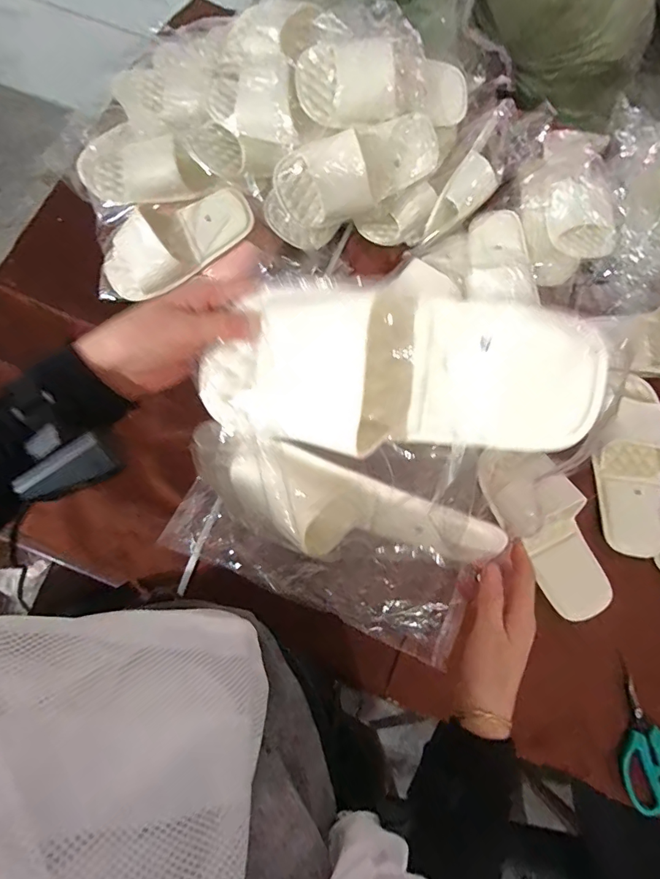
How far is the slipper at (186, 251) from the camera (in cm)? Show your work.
Opposite edges: (102, 278), (243, 195)
Physical size across the view ≈ 23.5 cm
Apparent size = sqrt((243 - 102)^2 + (278 - 195)^2) = 164 px
Focal length ≈ 430 px
Depth = focal length * physical size / apparent size = 430 * 23.5 / 164 = 61.6 cm
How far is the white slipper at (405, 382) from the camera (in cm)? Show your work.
Opposite edges: (253, 375), (607, 375)
Physical size across the view ≈ 24.6 cm
Apparent size = 607 - 253 = 354 px
Depth = focal length * physical size / apparent size = 430 * 24.6 / 354 = 29.9 cm
